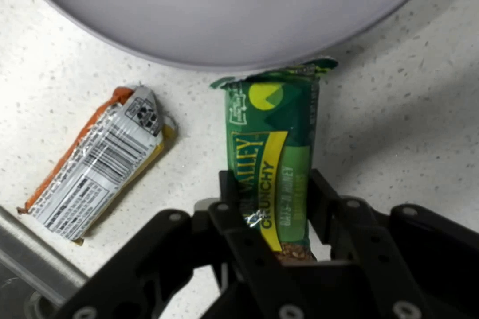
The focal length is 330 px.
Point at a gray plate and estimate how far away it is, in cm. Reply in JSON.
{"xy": [225, 31], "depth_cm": 17.5}
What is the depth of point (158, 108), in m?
0.200
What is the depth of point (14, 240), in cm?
24.8
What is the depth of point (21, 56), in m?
0.193
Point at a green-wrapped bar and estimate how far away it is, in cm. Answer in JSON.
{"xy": [265, 115], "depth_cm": 14.0}
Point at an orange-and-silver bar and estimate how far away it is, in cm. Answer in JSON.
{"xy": [96, 164], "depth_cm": 18.8}
